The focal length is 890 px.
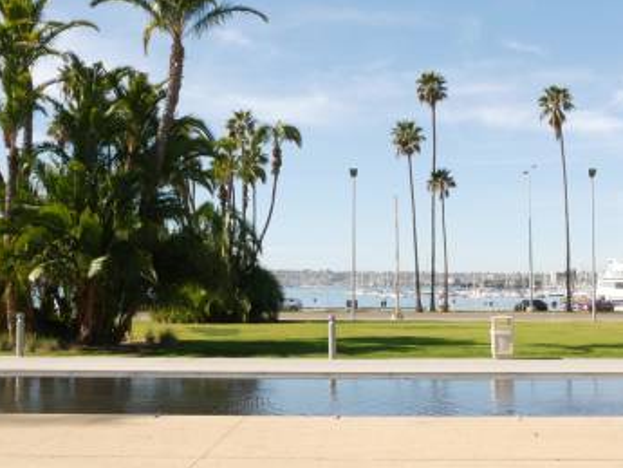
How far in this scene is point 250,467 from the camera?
8.95m

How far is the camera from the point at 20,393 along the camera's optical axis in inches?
625

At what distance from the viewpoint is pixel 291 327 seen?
41385 mm

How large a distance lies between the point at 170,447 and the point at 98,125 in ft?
59.8

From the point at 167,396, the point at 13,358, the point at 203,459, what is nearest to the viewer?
the point at 203,459

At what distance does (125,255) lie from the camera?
25393mm

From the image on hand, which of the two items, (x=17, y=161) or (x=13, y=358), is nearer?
(x=13, y=358)

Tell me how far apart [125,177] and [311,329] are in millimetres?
15288

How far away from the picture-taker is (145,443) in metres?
10.3

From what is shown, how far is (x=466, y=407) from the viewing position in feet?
45.5

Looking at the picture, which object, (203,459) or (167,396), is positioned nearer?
(203,459)

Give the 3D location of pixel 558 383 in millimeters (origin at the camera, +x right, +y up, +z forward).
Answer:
(4743, -2873, 17002)

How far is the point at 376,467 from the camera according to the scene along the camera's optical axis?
8.91 m

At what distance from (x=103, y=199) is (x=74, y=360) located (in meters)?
5.89

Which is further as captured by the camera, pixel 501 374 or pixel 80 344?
pixel 80 344

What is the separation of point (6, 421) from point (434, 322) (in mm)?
37367

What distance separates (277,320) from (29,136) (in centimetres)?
2489

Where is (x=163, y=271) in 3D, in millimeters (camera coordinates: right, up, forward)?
(-4416, -1130, 26693)

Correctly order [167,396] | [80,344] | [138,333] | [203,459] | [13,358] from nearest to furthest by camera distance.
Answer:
[203,459] < [167,396] < [13,358] < [80,344] < [138,333]

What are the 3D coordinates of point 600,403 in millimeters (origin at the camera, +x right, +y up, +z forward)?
(4641, -2727, 14235)

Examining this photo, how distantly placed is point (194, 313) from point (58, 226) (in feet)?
70.4

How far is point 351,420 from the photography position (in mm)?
11968

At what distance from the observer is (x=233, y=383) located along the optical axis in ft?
56.9
